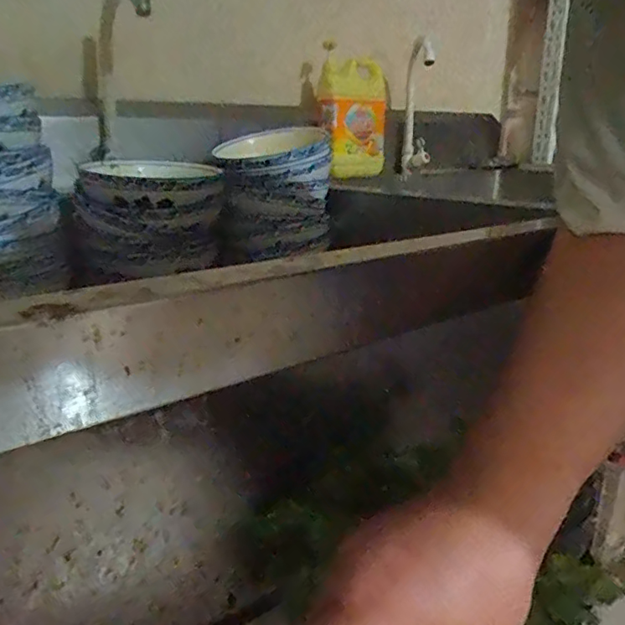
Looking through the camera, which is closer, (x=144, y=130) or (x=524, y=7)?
(x=144, y=130)

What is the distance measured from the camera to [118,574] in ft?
1.091

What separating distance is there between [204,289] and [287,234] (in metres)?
0.616

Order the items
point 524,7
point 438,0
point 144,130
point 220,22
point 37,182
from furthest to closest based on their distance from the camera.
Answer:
point 524,7 → point 438,0 → point 220,22 → point 144,130 → point 37,182

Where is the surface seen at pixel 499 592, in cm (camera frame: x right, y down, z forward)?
(8.4, 12.6, 23.7)

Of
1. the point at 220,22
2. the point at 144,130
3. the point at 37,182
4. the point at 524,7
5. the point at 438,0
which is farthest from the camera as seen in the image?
the point at 524,7

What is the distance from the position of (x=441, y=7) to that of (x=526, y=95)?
39.8 cm

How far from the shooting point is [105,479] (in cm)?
31.2

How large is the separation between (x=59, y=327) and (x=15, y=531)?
0.154 m

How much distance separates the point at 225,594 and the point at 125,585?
0.271 ft

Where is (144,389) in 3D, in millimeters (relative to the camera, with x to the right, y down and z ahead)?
(-75, 34, 234)

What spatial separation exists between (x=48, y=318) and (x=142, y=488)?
0.163m

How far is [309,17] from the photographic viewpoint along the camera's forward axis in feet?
3.719

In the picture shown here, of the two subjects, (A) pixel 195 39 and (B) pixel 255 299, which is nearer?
(B) pixel 255 299

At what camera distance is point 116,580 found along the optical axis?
13.11 inches

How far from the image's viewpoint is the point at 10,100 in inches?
23.61

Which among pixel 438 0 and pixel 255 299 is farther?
pixel 438 0

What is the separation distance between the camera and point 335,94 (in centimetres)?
107.4

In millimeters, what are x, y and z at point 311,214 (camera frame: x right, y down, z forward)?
(-2, -162, 869)

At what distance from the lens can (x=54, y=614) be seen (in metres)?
0.315

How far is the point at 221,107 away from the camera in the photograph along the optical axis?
1.066 m

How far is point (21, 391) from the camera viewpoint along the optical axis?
204 millimetres

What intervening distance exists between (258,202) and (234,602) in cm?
55.6
